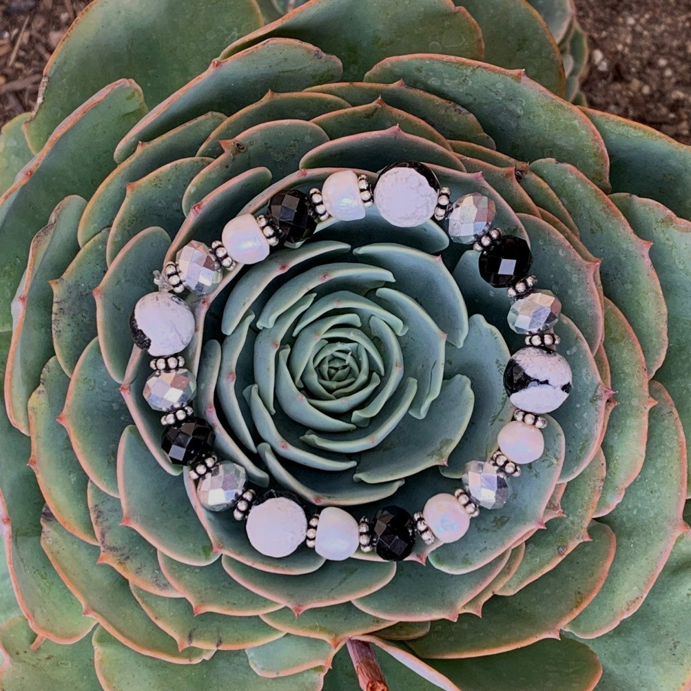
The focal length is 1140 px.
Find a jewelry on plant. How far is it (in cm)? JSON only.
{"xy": [299, 223], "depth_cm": 16.9}
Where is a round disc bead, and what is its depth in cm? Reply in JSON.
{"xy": [537, 379], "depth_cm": 16.9}
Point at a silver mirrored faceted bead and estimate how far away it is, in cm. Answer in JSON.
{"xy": [198, 268], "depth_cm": 16.5}
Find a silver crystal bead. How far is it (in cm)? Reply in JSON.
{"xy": [170, 389], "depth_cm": 16.6}
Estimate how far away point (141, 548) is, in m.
0.166
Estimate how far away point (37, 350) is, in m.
0.165
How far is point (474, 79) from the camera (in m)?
0.170
